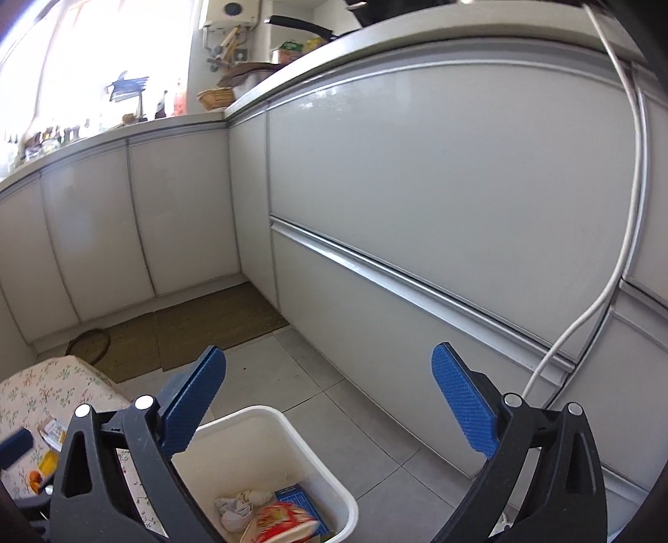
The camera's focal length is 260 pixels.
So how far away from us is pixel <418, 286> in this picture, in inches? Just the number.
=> 13.4
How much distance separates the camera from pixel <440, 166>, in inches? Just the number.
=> 10.4
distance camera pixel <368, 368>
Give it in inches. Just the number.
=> 20.0
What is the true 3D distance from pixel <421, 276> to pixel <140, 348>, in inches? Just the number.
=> 37.5
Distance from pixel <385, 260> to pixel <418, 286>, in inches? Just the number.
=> 2.8
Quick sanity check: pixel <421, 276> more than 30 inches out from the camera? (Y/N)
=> N
